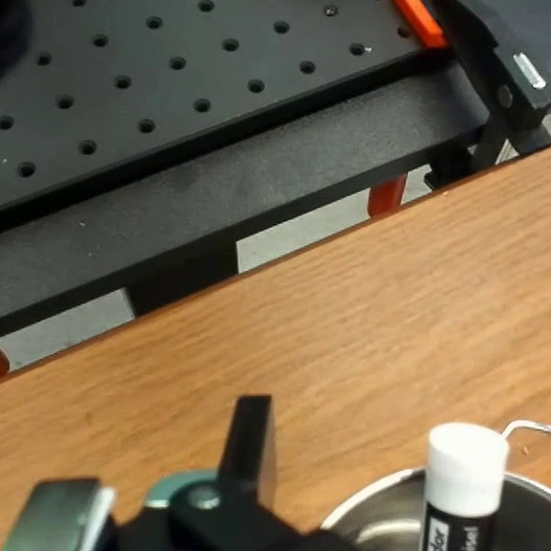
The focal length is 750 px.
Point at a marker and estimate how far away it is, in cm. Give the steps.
Position in the image: (465, 446)
Edge pixels: (425, 506), (496, 513)
Span in pixels = sqrt((496 - 425)^2 + (513 - 506)^2) = 71 px
Actual span ≈ 1.5 cm
Distance = focal length * actual span / span in pixels = 750 * 1.5 / 71 = 15.8 cm
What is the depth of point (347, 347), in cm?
26.9
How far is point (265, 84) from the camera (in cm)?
32.3
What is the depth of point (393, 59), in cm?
33.5
